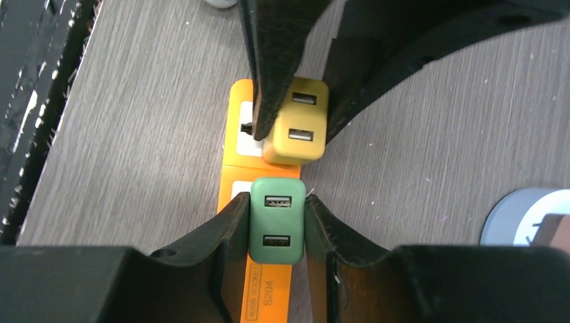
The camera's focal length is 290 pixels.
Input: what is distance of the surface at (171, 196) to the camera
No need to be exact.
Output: 0.20 m from the camera.
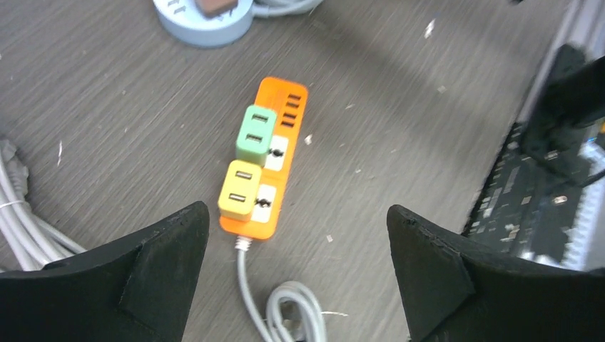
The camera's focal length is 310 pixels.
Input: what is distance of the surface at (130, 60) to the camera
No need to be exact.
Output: 0.33 m from the camera.
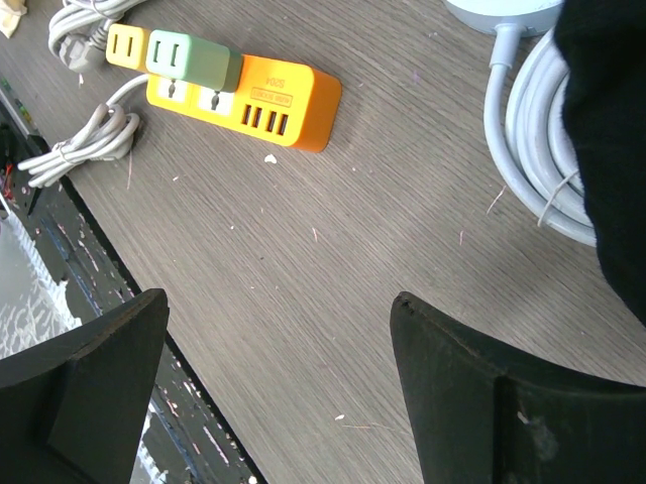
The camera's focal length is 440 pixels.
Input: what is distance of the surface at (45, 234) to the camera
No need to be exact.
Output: 0.50 m from the camera.
